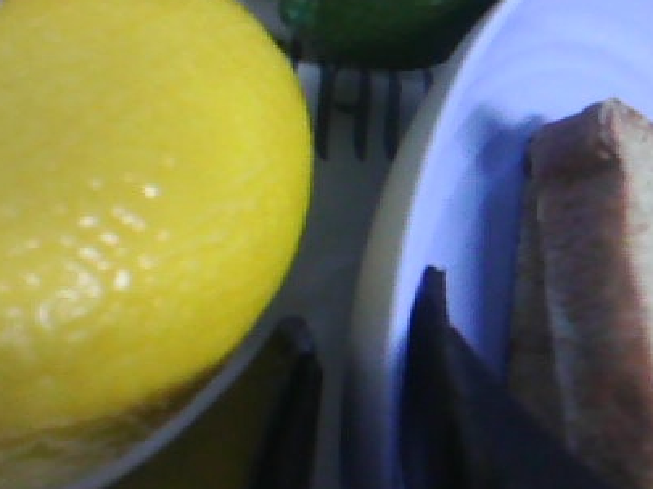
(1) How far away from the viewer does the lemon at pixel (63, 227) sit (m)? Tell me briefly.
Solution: Around 0.090 metres.
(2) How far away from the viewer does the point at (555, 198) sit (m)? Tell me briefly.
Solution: Around 0.158 metres.
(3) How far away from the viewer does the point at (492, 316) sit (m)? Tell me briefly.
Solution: Around 0.163 metres.
